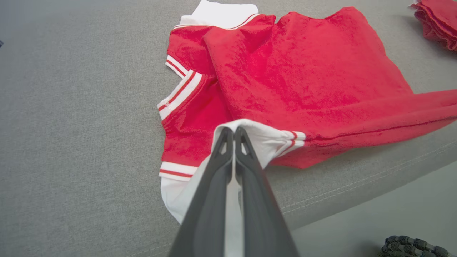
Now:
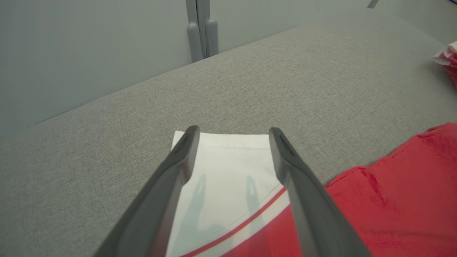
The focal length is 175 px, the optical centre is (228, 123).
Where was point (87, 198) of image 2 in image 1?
[152, 15]
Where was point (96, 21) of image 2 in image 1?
out of view
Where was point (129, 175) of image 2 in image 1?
[175, 12]
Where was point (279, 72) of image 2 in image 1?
out of view
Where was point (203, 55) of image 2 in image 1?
hidden
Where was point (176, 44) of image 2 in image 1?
out of view
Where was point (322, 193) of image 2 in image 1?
on the gripper
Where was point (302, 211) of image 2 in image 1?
on the gripper
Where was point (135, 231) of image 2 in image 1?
on the gripper
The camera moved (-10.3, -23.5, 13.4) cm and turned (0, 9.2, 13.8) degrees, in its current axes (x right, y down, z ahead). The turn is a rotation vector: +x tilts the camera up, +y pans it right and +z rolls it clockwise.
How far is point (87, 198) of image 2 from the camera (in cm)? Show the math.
Match in image 1: (152, 15)
Lens distortion: too large to triangulate
Depth by eye: about 16.6 cm
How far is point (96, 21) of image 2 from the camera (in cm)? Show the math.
Match in image 1: out of view, so can't triangulate
Depth by eye: about 41.7 cm
